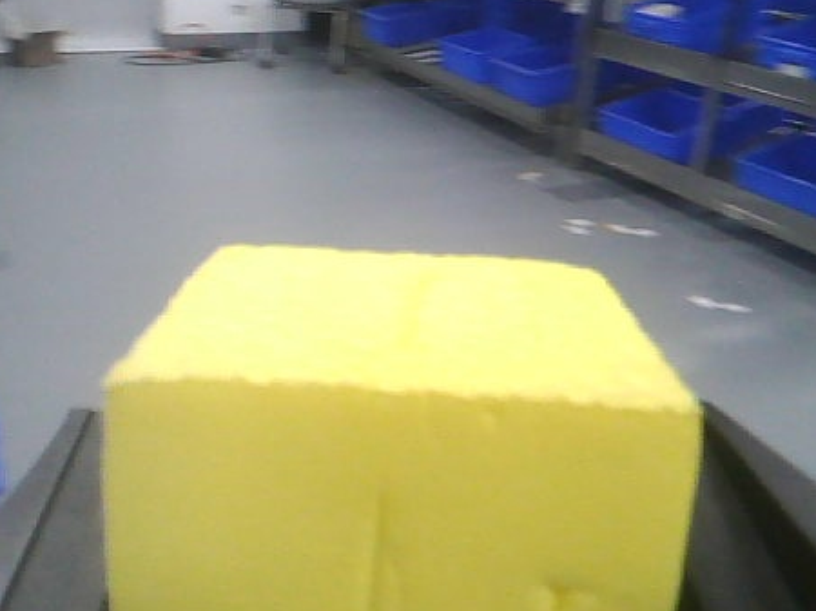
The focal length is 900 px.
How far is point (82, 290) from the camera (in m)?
2.415
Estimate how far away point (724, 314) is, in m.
2.405
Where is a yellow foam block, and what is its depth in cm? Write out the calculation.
Position in the image: (410, 361)
Edge pixels: (102, 465), (699, 465)
Apparent size = 699 - 102 = 597 px
Physical size: about 5.1 cm
Distance from the camera = focal length * physical size / apparent size = 900 * 5.1 / 597 = 7.7 cm
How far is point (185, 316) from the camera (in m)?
0.087
